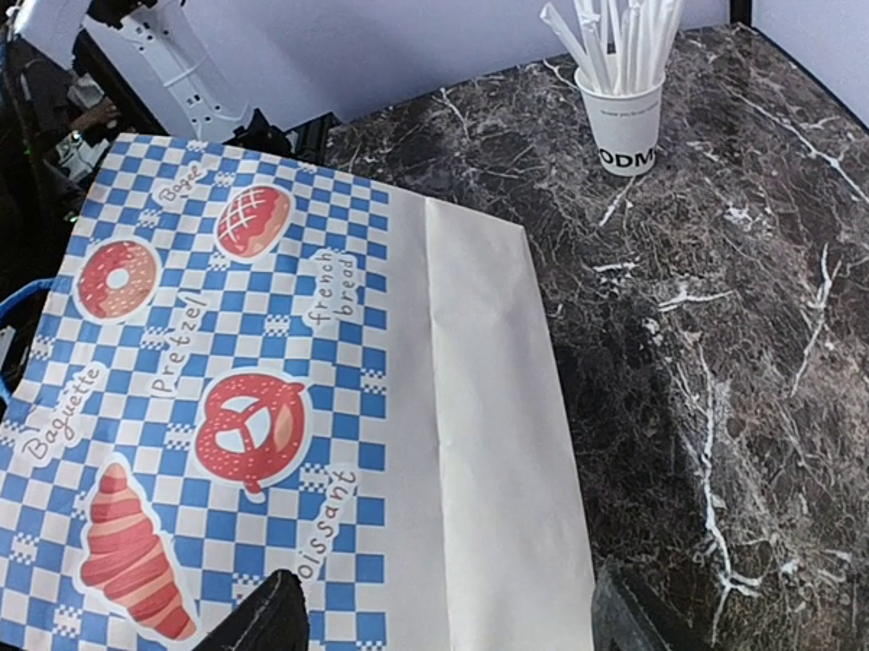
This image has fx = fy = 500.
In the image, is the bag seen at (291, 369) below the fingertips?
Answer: no
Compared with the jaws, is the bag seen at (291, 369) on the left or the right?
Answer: left
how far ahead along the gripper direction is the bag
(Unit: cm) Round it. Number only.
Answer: 11
